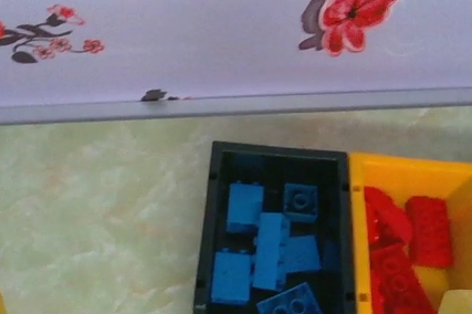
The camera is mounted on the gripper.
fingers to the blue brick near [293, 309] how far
about 0.303 meters

